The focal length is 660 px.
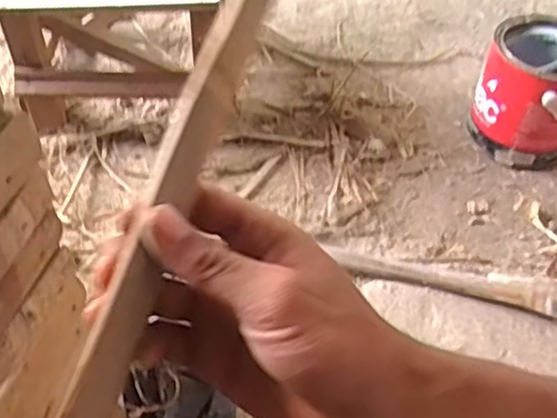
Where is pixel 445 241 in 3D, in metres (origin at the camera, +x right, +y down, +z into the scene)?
(0.218, 0.042, 0.878)

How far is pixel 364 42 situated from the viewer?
44.66 inches

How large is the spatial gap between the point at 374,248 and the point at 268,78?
35.2 centimetres

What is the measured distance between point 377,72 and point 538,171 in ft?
0.97

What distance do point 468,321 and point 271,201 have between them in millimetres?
296

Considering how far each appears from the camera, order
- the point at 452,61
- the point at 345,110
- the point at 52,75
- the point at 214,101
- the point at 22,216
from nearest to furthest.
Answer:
1. the point at 214,101
2. the point at 22,216
3. the point at 52,75
4. the point at 345,110
5. the point at 452,61

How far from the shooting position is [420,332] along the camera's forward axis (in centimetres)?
75.5

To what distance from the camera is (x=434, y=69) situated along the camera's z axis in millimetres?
1094

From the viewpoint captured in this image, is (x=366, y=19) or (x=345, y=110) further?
(x=366, y=19)

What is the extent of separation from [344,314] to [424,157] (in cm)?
74.3

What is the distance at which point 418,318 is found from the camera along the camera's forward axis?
0.76 m

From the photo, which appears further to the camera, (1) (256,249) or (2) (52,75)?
(2) (52,75)

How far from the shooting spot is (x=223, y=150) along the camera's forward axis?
0.95m

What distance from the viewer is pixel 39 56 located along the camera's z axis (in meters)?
0.88

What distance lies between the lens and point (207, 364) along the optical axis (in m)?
0.30

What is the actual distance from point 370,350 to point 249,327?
1.83 inches

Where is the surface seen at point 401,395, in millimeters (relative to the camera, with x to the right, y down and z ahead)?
(47, 72, 261)

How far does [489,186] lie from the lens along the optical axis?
943 millimetres

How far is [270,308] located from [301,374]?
2.8 cm

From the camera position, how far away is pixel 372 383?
10.00 inches

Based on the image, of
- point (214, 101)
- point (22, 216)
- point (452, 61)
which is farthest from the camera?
point (452, 61)

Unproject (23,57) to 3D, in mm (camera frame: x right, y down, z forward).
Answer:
(-342, -203, 872)

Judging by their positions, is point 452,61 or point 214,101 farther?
point 452,61
